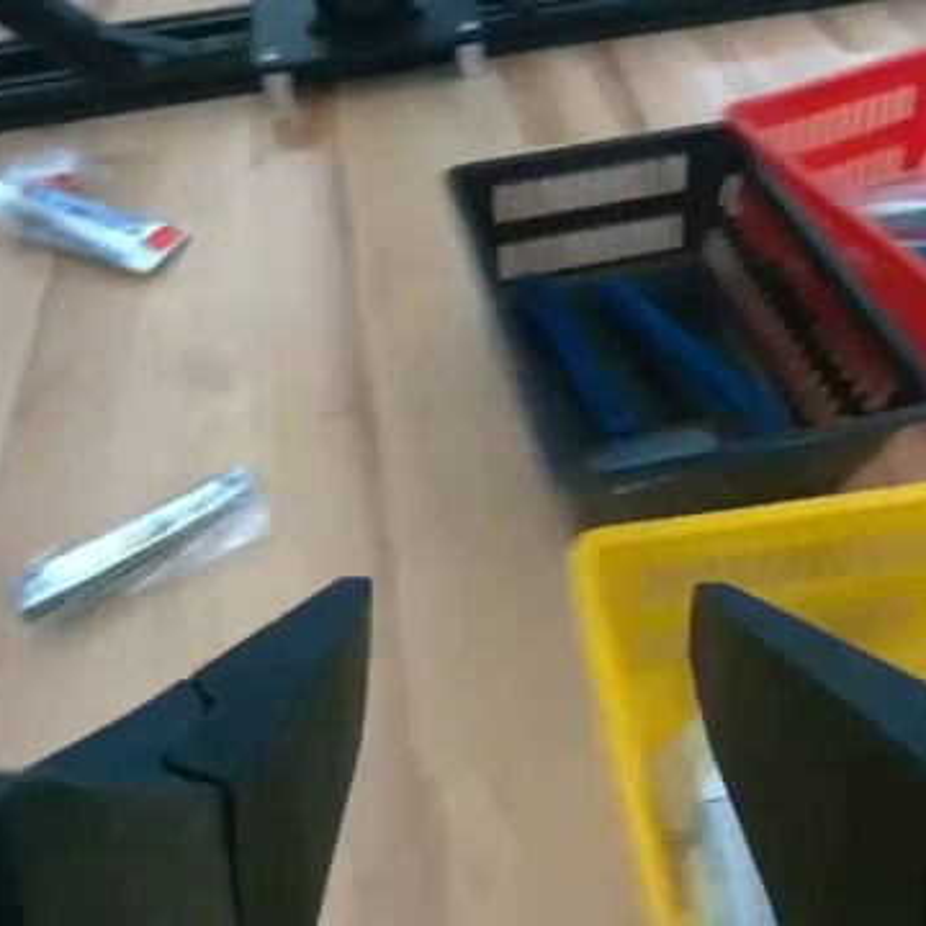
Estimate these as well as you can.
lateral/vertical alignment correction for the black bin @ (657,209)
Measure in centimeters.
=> 6.3 to the right and 3.5 up
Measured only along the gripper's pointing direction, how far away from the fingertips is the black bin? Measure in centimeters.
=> 24.7
